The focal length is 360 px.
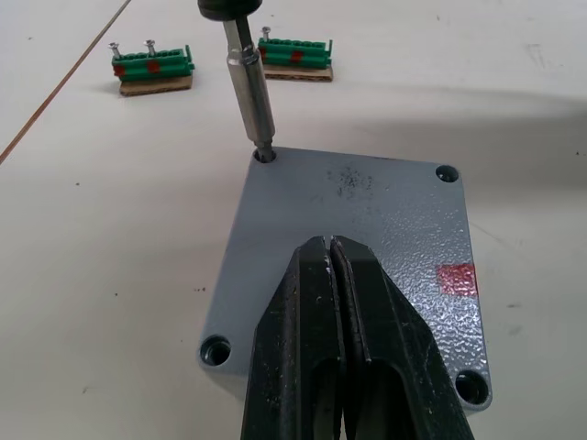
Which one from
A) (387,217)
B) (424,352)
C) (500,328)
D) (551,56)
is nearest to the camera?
(424,352)

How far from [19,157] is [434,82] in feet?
0.81

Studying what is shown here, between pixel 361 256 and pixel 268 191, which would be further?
pixel 268 191

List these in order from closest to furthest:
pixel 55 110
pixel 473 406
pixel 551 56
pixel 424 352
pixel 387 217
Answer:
pixel 424 352
pixel 473 406
pixel 387 217
pixel 55 110
pixel 551 56

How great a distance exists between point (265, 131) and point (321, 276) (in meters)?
0.05

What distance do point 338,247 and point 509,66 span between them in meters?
0.23

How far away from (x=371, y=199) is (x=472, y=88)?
16.6 centimetres

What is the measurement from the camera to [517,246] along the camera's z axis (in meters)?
0.16

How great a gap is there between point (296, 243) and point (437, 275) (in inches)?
1.61

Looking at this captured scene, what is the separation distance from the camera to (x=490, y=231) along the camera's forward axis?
16.8 centimetres

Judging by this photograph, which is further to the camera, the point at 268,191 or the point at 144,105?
the point at 144,105

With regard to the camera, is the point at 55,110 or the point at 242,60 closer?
the point at 242,60

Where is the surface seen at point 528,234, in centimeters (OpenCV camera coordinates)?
(11.1, 0.7, 16.8)

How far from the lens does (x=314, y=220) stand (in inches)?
4.38

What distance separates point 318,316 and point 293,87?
189 mm

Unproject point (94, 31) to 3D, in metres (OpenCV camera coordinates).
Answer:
(-0.144, -0.135, 0.255)

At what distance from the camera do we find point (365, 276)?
78 millimetres

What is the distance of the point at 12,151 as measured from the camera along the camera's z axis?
0.19 metres

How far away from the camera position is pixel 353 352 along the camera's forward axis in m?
0.06

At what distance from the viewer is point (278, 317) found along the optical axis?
70 mm

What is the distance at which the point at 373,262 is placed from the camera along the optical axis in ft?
0.28

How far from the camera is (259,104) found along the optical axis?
0.10 meters

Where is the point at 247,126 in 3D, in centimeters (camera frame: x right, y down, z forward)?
(-1.4, -2.8, 10.8)
